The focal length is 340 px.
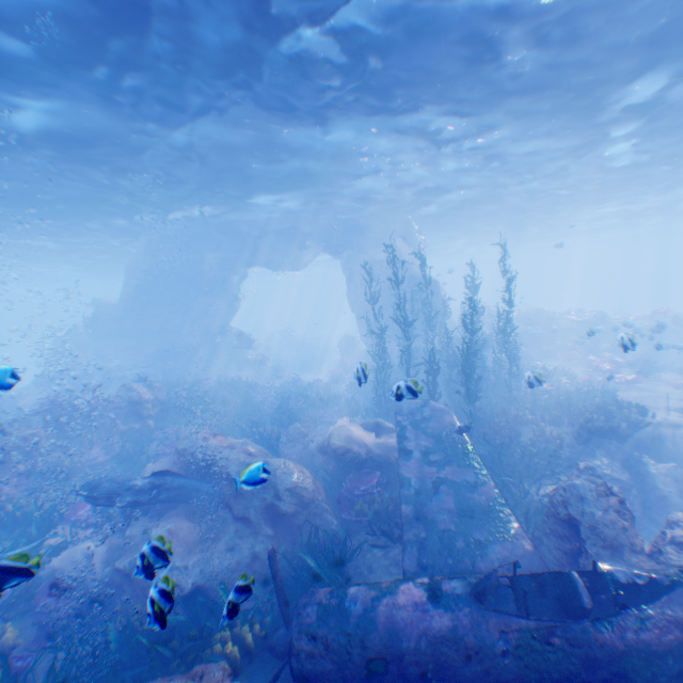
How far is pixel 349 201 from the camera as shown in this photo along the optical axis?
22344 millimetres

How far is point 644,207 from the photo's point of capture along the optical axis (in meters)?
31.9

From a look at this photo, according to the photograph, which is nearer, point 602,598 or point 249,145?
point 602,598

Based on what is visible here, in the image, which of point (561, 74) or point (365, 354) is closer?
point (561, 74)

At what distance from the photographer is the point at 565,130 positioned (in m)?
15.0

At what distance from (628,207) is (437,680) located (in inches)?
1582

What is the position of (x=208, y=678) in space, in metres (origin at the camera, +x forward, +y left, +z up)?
(4.80, 1.87, -4.73)

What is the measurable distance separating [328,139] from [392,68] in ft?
14.3

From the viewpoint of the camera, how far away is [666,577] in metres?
4.56

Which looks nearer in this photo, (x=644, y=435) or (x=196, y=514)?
(x=196, y=514)

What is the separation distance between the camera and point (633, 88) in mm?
12156

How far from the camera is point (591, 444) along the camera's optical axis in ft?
40.0

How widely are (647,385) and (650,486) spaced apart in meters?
11.7

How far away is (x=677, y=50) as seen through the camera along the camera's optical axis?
10367 mm

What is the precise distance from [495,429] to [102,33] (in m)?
16.0

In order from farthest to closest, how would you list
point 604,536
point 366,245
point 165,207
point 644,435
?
point 366,245
point 165,207
point 644,435
point 604,536

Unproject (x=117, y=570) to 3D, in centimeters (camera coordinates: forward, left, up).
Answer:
(824, 540, -552)

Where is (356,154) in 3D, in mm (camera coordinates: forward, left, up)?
(15547, -704, 8526)

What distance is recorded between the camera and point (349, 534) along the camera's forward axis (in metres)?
9.05

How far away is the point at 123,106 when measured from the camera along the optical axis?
423 inches

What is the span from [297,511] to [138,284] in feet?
83.6

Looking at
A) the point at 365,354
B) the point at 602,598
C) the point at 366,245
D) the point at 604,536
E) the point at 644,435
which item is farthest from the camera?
the point at 365,354

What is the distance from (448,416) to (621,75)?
12.7 meters
